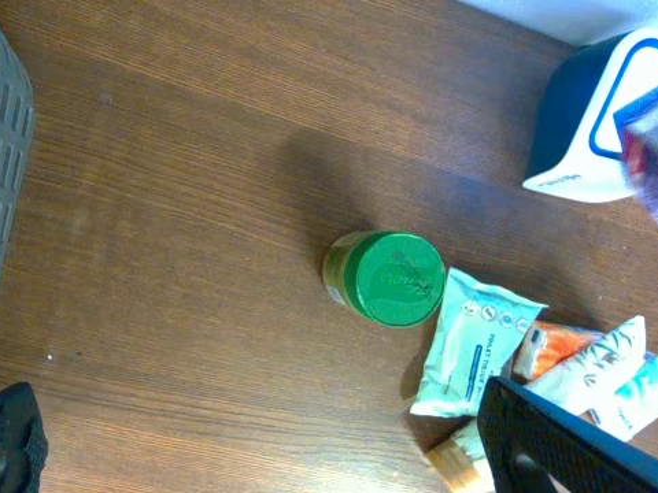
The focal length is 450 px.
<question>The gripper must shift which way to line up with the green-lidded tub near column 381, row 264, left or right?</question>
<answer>Hmm, right.</answer>
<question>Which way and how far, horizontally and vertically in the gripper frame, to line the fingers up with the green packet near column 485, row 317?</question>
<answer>The gripper should go 19.0 centimetres right and 14.7 centimetres down.</answer>
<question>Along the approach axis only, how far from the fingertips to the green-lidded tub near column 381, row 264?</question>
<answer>About 19.1 centimetres along the axis.</answer>
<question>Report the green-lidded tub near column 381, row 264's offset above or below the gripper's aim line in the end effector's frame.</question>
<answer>It's 6.9 centimetres down in the gripper's frame.</answer>
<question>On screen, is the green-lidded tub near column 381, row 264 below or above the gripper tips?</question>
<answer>In the image, the green-lidded tub near column 381, row 264 is above the gripper tips.</answer>
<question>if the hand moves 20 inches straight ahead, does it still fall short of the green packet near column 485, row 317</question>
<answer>No.</answer>
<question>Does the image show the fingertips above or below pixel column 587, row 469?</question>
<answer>The fingertips appear above pixel column 587, row 469 in the image.</answer>
